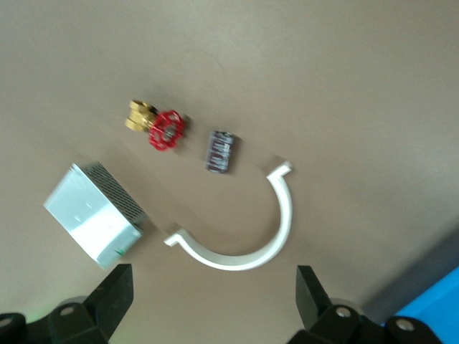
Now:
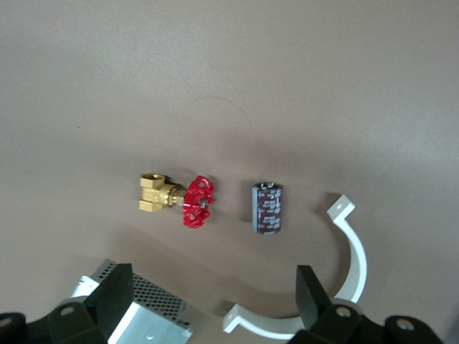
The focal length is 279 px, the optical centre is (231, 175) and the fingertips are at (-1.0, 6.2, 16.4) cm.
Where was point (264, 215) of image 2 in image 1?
[213, 155]
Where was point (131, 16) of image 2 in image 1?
out of view
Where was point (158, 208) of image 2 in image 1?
[139, 129]
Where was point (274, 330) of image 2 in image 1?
[204, 257]
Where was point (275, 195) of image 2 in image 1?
[225, 140]
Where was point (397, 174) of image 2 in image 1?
[340, 157]
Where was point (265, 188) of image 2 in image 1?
[221, 134]
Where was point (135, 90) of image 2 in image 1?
[145, 31]
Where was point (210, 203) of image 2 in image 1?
[178, 136]
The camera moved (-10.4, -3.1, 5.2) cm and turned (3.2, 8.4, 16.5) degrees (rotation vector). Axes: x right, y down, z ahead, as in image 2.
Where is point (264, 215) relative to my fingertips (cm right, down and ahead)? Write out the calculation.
In image 1: (213, 155)
Lens distortion: small
With the camera's turn undone = (213, 155) rotated by (-3.2, -8.4, -16.5) degrees = (169, 182)
Shift in x = 169 − 264 = -95 px
Pixels from centre = 169 − 231 = -62 px
Depth = (focal length × move right − pixels from centre × move ahead) / shift = (279 × (-10.4) − (-62) × 5.2) / (-95) = (-2901.6 − (-322.4)) / (-95) = -2579.2 / (-95) = 27.1 cm
Right of the camera = (x − centre x) × depth / focal length = (264 − 231) × 27.1 / 279 = 3.2 cm
Down from the camera = (y − centre y) × depth / focal length = (215 − 175) × 27.1 / 279 = 3.9 cm
From the fingertips = (right, down, depth) − fingertips = (3.2, 3.9, 27.1) − (-1.0, 6.2, 16.4) = (4.2, -2.3, 10.7) cm
Between the fingers? no
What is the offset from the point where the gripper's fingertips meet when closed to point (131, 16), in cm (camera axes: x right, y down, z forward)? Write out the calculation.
In image 1: out of view, so can't triangulate
Depth ≈ 25.9 cm
Right of the camera ≈ -9.4 cm
Down from the camera ≈ -15.0 cm
From the fingertips = (right, down, depth) − fingertips = (-9.4, -15.0, 25.9) − (-1.0, 6.2, 16.4) = (-8.4, -21.2, 9.5) cm
Between the fingers? no
